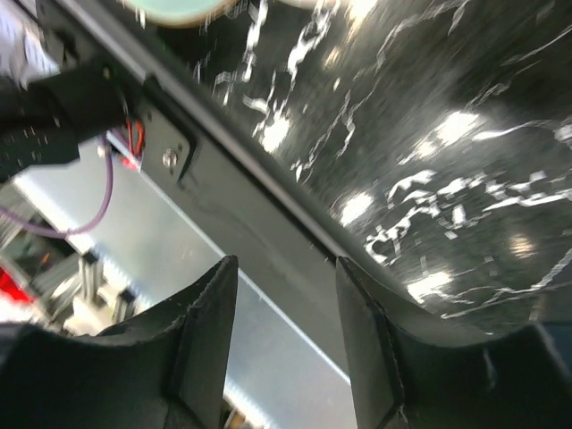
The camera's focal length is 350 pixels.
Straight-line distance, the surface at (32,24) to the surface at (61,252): 2499 millimetres.
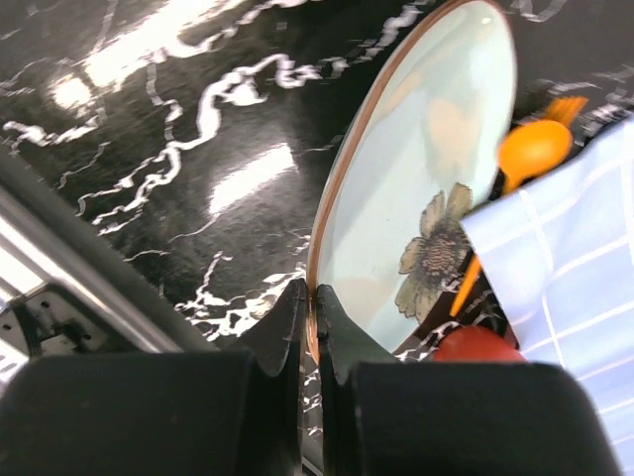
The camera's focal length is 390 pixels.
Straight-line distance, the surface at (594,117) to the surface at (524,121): 51 millimetres.
